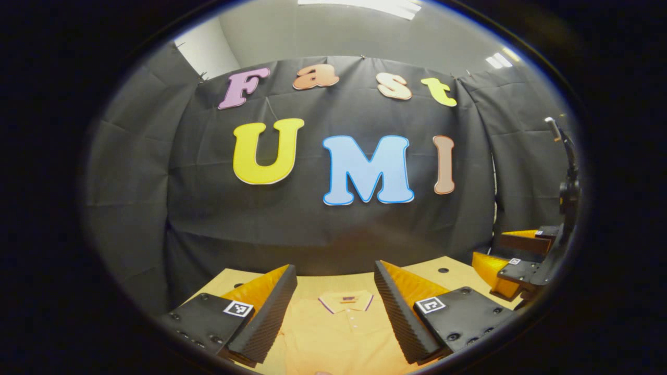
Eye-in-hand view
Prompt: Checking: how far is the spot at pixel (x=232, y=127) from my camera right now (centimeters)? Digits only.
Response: 67.3

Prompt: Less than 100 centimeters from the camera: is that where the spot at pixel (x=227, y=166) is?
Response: yes

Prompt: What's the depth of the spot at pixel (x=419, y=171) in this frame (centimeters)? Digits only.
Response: 67.8

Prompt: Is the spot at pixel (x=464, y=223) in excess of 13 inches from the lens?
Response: yes

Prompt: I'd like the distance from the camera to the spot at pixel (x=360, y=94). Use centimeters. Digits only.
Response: 68.7

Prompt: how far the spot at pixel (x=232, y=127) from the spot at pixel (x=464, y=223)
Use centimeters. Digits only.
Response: 135.0

